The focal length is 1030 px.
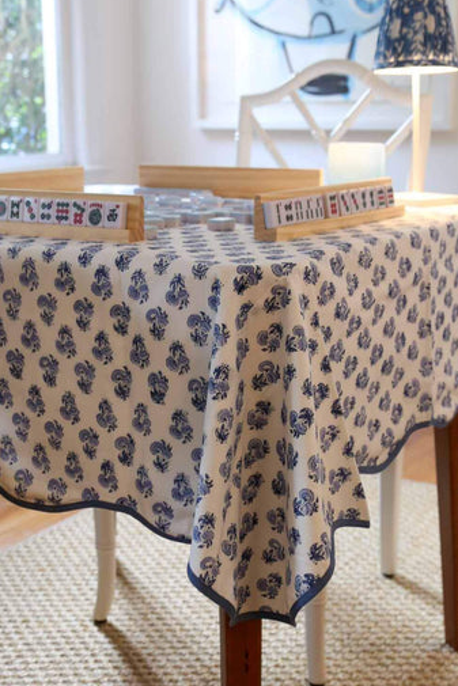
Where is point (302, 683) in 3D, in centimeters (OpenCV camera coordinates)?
(12, 58, 175)

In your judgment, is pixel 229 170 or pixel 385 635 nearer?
pixel 229 170

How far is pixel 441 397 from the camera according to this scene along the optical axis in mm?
1528

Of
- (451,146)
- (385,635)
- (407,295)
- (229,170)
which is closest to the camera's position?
(407,295)

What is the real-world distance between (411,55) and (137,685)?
3.79ft

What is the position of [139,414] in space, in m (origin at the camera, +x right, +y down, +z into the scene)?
(-0.10, 0.08, 1.17)

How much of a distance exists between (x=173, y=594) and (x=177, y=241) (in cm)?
105

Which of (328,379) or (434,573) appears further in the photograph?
(434,573)

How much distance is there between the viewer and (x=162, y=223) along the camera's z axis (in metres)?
1.35

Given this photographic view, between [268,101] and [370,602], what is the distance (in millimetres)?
1110

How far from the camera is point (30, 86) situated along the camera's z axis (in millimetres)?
3646

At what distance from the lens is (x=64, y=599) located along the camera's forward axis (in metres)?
2.04

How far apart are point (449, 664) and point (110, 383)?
967mm

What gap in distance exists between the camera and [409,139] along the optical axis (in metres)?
3.37

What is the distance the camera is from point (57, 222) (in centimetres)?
127

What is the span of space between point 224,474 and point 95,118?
2.96m

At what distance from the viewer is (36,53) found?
365 centimetres

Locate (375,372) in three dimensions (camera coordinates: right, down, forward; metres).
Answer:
(0.19, 0.04, 1.32)

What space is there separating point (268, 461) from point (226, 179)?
662 mm

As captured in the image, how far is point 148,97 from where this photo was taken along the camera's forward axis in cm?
396

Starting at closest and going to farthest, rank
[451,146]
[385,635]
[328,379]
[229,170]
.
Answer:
[328,379] < [229,170] < [385,635] < [451,146]

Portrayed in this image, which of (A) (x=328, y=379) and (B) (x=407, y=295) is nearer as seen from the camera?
(A) (x=328, y=379)

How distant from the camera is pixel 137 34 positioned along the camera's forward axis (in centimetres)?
394
